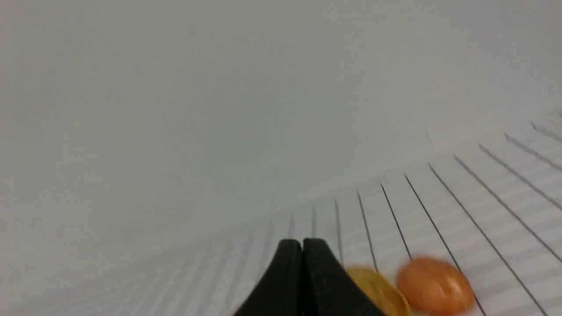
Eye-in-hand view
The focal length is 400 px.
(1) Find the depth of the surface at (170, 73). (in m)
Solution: Looks like 0.545 meters.
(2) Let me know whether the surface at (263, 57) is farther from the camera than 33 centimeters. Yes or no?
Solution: Yes.
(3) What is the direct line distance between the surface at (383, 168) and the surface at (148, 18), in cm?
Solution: approx 39.0 centimeters
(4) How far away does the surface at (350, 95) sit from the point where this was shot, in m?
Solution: The depth is 0.561 meters.
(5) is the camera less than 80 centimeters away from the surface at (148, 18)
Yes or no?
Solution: Yes.
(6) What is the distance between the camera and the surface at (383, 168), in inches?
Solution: Its depth is about 24.0 inches.
